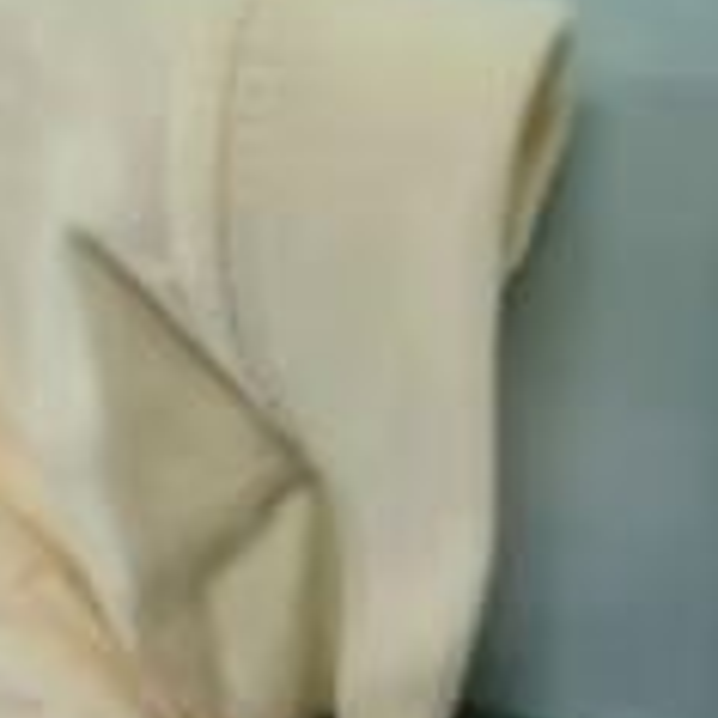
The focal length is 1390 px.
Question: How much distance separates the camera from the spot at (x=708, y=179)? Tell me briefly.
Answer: From the lens, the spot at (x=708, y=179) is about 135 mm away.

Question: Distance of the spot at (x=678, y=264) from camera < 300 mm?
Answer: yes

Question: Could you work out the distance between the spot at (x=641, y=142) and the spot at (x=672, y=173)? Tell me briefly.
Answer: The spot at (x=641, y=142) and the spot at (x=672, y=173) sit about 4 mm from each other.

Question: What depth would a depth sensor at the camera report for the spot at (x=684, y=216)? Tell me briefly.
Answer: From the viewpoint of this photo, the spot at (x=684, y=216) is 137 mm away.

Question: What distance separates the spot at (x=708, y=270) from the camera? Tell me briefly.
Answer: The camera is separated from the spot at (x=708, y=270) by 137 mm.

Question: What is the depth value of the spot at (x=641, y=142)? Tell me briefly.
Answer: Seen from the camera, the spot at (x=641, y=142) lies at a depth of 138 mm.

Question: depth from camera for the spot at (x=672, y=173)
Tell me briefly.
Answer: From the viewpoint of this photo, the spot at (x=672, y=173) is 137 mm away.

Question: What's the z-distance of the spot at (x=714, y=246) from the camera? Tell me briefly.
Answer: Looking through the camera, the spot at (x=714, y=246) is about 136 mm away.

